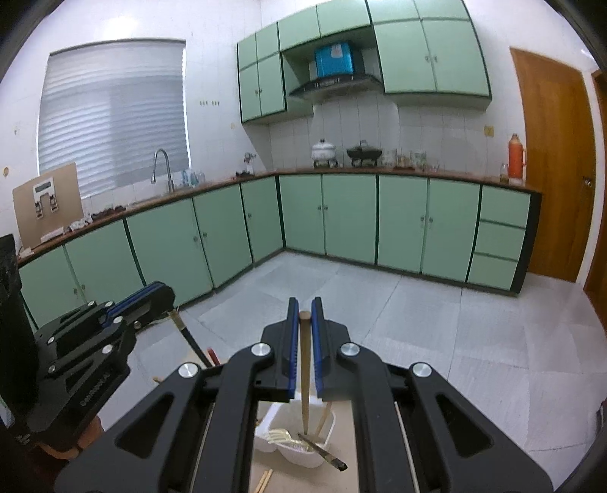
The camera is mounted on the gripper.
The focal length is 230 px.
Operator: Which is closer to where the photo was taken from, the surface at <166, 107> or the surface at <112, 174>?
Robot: surface at <112, 174>
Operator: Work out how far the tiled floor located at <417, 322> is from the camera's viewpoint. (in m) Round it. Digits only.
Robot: 1.2
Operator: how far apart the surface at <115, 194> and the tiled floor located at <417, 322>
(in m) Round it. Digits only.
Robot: 2.3
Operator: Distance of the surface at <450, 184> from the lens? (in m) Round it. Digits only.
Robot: 1.2
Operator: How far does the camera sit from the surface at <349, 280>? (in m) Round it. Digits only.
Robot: 1.7
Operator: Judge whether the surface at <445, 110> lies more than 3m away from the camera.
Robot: no
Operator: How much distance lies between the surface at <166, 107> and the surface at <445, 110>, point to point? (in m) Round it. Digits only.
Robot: 2.4
